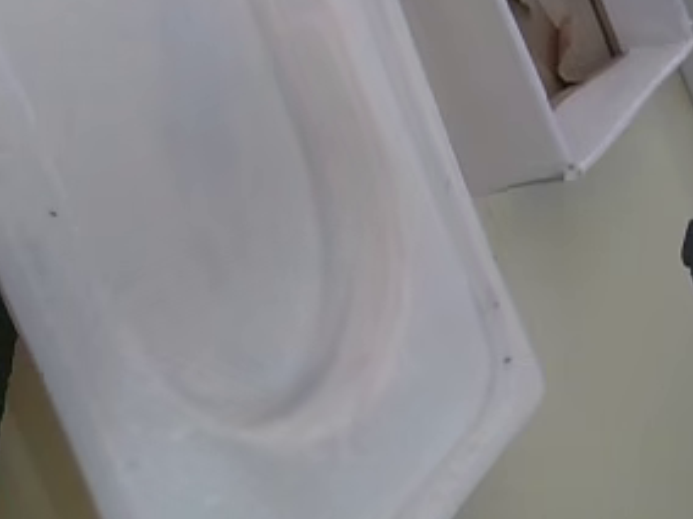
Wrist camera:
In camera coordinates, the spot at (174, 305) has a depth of 4 inches.
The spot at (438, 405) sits 6 inches from the camera.
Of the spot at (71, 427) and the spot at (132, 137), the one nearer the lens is the spot at (71, 427).
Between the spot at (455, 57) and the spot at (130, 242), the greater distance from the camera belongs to the spot at (455, 57).
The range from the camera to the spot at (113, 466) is 4 inches.
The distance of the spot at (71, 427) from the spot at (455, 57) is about 4 inches.
